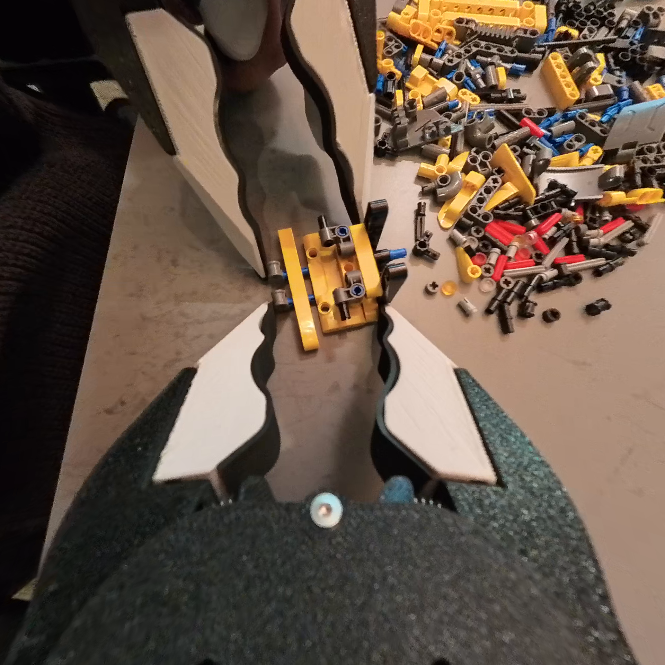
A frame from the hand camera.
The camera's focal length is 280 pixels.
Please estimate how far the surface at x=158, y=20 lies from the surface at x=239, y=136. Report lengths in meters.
0.087 m.
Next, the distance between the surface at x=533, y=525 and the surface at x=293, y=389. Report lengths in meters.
0.110 m.
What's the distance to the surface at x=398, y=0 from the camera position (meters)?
0.197 m.
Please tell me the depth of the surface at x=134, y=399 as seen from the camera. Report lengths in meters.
0.144 m.
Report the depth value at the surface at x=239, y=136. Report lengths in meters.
0.181 m.
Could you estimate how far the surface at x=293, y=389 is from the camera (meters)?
0.146 m.
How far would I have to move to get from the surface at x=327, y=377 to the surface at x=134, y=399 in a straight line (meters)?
0.100 m.
